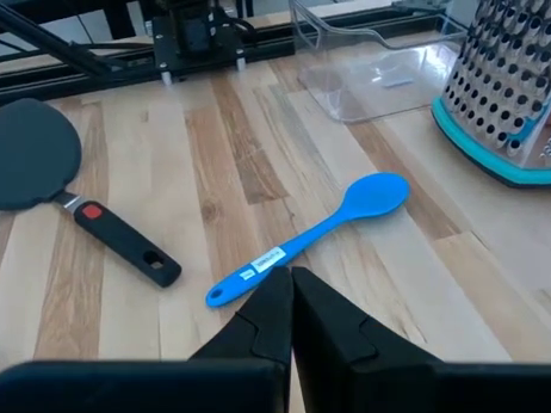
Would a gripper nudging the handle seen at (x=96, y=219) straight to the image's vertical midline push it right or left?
right

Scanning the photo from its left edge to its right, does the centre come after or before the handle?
after

